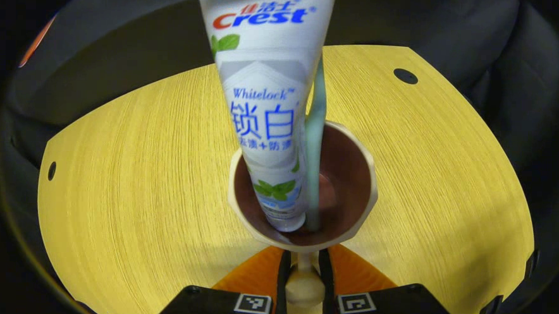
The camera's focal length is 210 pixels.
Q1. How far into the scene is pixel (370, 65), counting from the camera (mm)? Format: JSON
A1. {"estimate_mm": 329}

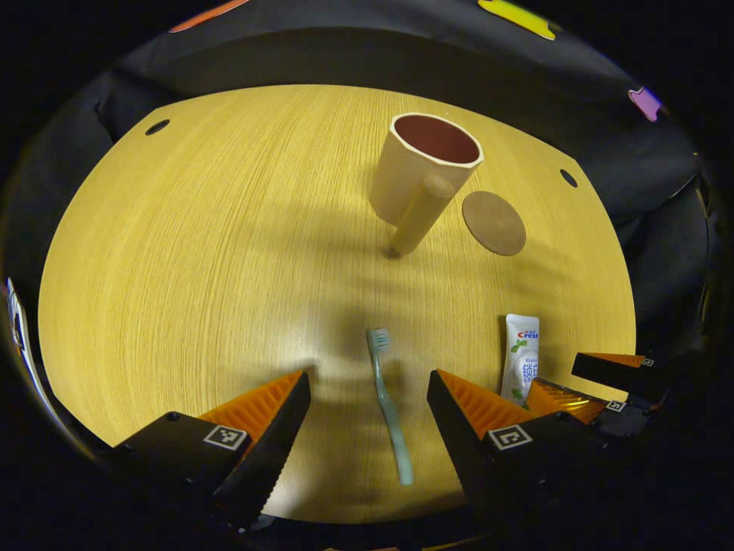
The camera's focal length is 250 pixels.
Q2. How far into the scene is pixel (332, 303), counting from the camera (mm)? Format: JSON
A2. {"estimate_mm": 195}

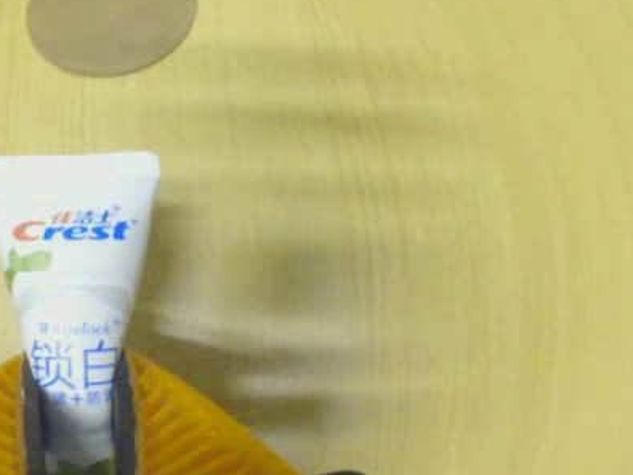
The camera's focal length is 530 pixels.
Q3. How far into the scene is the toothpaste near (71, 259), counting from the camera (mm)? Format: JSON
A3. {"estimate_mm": 119}

